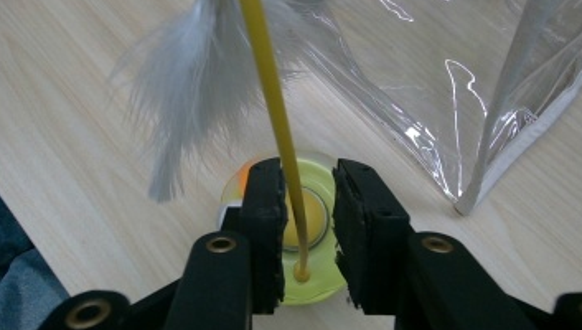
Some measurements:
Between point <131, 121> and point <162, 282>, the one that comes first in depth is point <162, 282>.
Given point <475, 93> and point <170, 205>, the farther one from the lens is point <475, 93>.
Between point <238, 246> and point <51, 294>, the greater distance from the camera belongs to point <51, 294>.
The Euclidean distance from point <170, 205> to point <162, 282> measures 51 mm.
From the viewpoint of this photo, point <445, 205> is 263 mm away.
